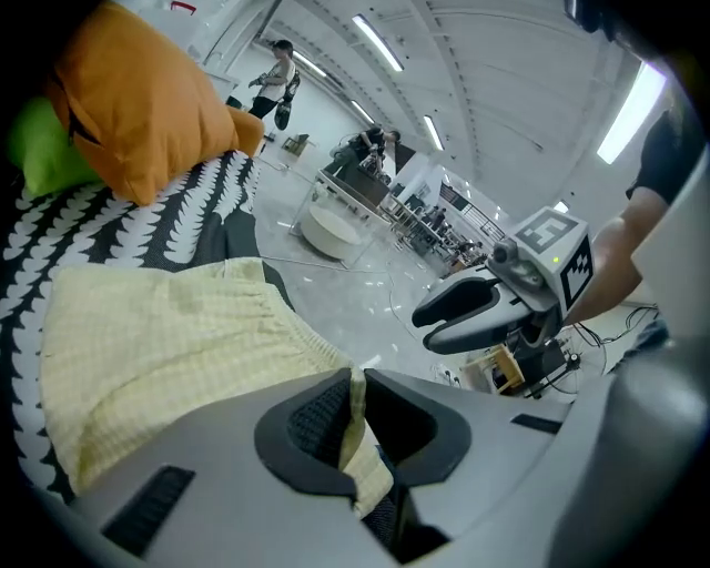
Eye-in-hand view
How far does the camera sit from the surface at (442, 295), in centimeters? Roughly 18.4 centimeters
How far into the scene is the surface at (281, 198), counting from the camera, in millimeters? Roughly 1421 millimeters
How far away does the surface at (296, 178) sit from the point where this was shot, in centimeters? Roughly 225.2 centimeters
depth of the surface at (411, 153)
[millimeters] Roughly 4310 millimeters
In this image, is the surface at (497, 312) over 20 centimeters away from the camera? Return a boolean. False
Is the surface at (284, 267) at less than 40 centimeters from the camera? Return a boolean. False
